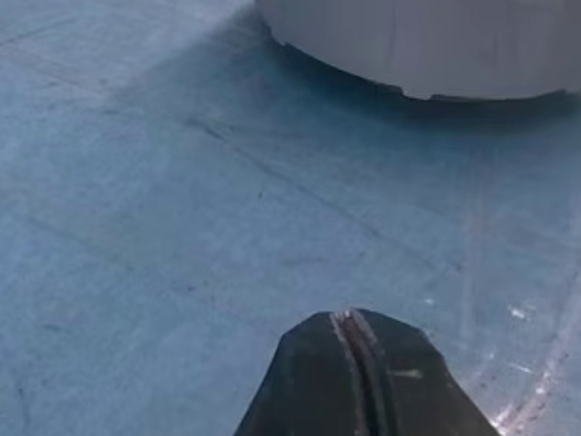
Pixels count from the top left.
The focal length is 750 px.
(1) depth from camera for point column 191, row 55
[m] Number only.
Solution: 0.184
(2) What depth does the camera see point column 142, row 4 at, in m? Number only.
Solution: 0.203
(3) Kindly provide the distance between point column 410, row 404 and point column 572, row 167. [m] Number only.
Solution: 0.103
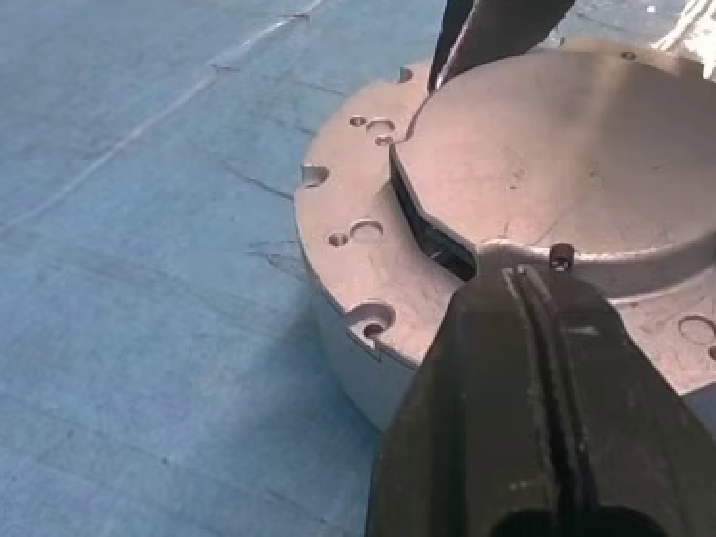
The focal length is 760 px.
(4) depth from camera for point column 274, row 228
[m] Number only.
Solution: 0.179
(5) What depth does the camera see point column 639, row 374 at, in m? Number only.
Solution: 0.069
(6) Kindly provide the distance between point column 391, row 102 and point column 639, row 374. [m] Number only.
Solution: 0.087
